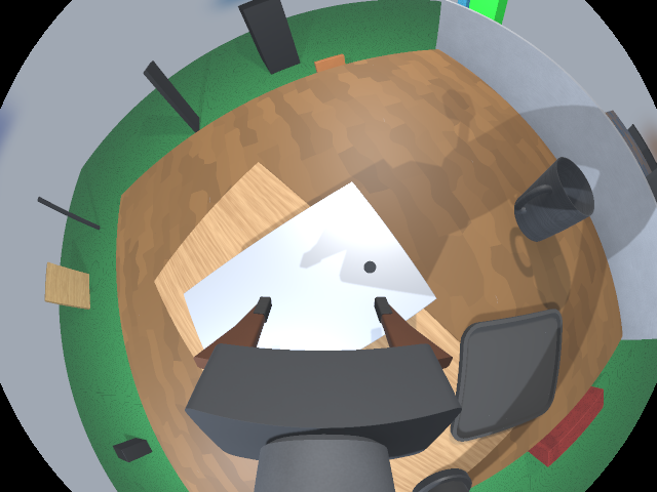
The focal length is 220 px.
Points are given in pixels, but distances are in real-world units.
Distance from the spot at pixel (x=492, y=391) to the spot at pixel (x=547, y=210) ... 239 millimeters
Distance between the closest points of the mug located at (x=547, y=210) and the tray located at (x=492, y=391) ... 103 millimeters
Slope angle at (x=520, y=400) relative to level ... 0 degrees
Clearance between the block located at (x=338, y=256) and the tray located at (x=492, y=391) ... 76 millimeters
